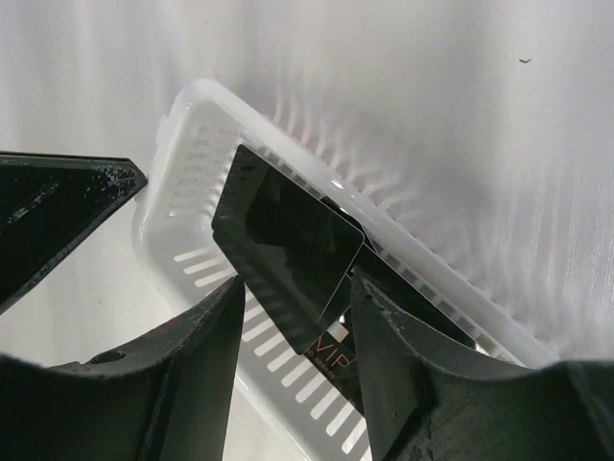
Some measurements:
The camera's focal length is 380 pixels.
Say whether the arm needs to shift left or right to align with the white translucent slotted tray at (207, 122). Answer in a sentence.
To bring the tool in line with the white translucent slotted tray at (207, 122), nudge it left.

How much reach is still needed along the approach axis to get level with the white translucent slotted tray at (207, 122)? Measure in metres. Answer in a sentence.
Only counting the approach direction, the white translucent slotted tray at (207, 122) is forward of the fingertip plane by 0.079 m.

